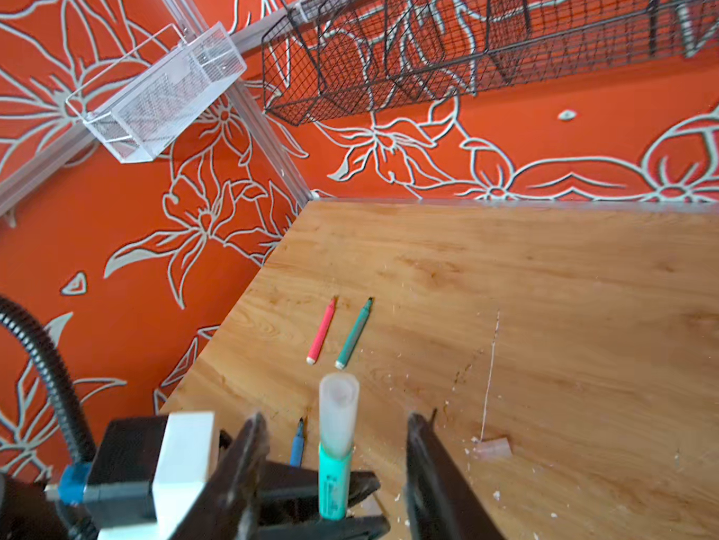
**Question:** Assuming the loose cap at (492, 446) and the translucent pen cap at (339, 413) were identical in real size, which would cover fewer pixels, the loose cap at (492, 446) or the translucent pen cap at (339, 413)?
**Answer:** The loose cap.

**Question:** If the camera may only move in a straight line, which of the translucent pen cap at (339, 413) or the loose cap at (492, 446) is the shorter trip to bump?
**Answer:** The translucent pen cap.

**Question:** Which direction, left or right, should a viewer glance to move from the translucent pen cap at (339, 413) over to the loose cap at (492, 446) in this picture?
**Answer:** Right.

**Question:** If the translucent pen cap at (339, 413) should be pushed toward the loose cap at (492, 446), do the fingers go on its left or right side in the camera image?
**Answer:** Left.

